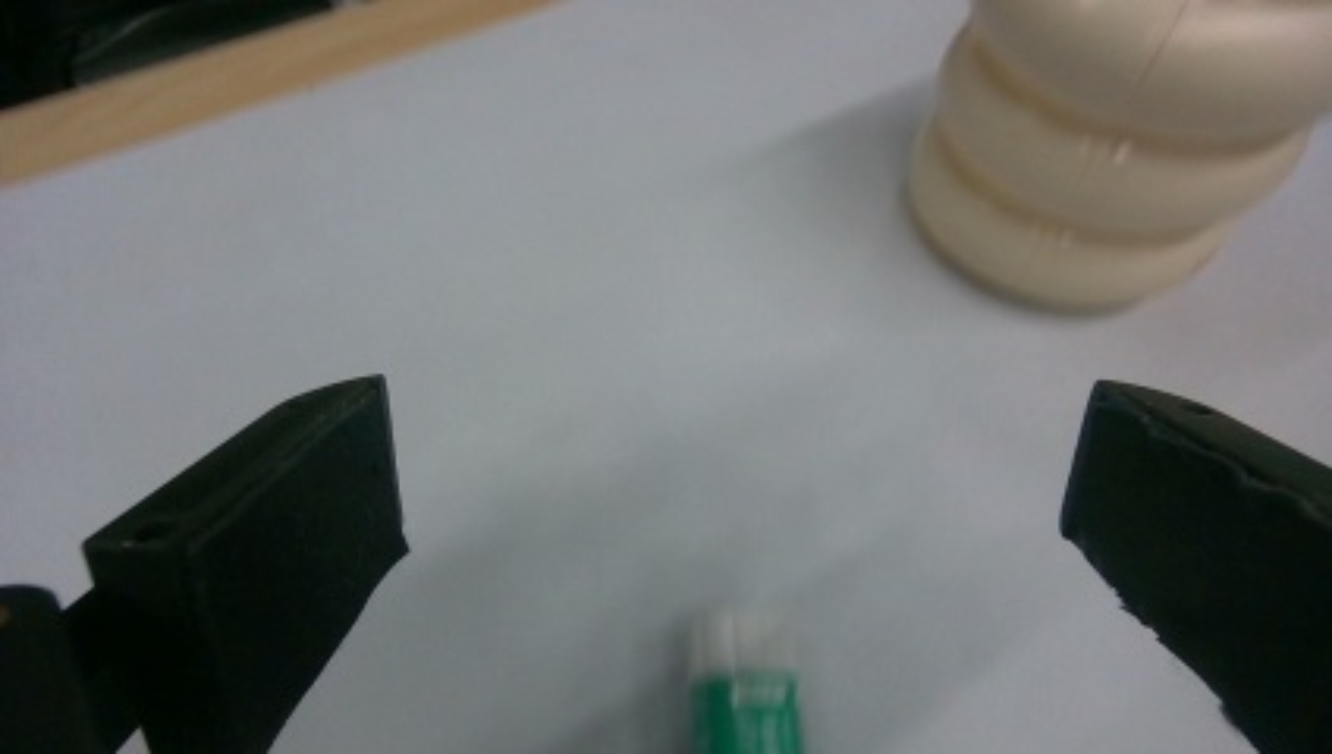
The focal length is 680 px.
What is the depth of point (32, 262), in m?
0.247
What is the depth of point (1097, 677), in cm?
16.4
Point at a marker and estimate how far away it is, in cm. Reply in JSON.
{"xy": [746, 695], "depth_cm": 14.1}
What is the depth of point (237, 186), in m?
0.268
